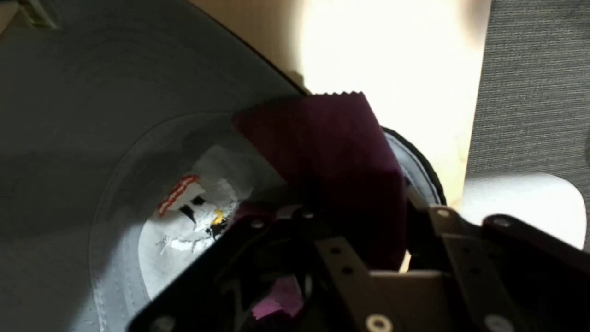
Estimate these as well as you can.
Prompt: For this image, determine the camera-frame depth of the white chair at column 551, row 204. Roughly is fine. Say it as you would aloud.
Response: sixty-eight centimetres

